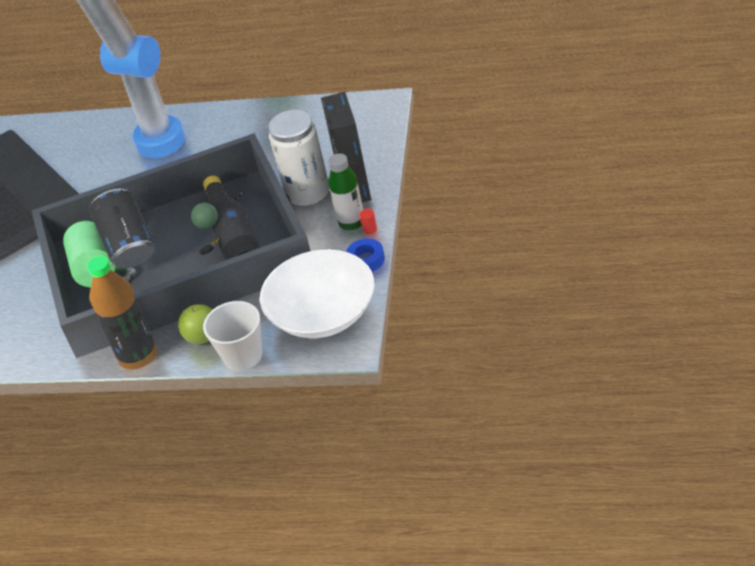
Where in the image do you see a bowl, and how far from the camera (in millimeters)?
(317, 293), 1930 millimeters

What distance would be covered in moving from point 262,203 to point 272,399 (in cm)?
64.2

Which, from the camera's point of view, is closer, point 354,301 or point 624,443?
point 354,301

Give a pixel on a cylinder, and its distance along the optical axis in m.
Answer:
(368, 221), 1.995 m

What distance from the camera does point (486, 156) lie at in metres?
3.081

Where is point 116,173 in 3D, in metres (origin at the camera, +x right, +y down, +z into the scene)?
(-0.475, -0.200, 2.237)

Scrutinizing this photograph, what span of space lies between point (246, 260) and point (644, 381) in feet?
3.216

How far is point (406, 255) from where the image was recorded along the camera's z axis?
287.2cm

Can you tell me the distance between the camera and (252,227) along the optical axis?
2.068 m

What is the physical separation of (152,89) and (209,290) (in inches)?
17.87

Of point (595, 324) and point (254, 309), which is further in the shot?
point (595, 324)

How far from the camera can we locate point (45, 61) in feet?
12.159

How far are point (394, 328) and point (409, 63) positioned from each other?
99.9 centimetres

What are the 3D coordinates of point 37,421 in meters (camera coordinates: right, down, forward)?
(-0.742, 0.301, 2.680)

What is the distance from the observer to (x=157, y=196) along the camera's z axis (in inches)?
83.93

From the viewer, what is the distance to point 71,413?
2680mm

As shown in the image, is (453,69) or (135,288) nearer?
(135,288)

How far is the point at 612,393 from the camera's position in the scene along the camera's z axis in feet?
8.179

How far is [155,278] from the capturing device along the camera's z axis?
201.5cm
